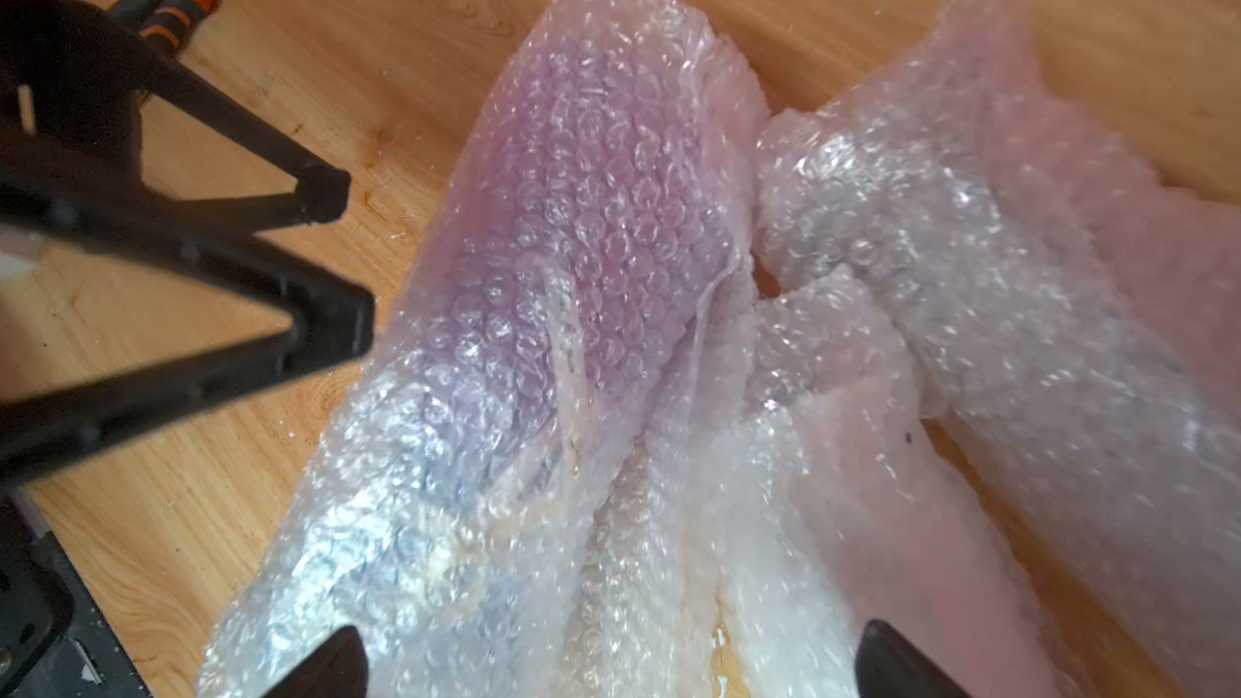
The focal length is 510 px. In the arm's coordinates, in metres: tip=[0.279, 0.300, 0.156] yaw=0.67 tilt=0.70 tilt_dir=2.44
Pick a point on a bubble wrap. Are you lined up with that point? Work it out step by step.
Bubble wrap: at (587, 240)
Where the gripper would land if it went straight down: (670, 554)
Error right in the image ≈ -0.017 m
Error up in the image ≈ 0.098 m
Image right, in the arm's axes = (cos(yaw), sin(yaw)) = (cos(0.67), sin(0.67)) = (0.784, 0.621)
Image up, in the arm's axes = (-sin(yaw), cos(yaw)) = (-0.621, 0.784)
Move = error right × image right + error up × image up = -0.017 × (0.784, 0.621) + 0.098 × (-0.621, 0.784) = (-0.074, 0.066) m
Target = tip + move = (0.279, 0.300) + (-0.074, 0.066) = (0.205, 0.366) m
Distance to move = √((-0.074)² + 0.066²) = 0.099 m
Lined up (within 0.02 m)? 0.099 ≥ 0.02, so no
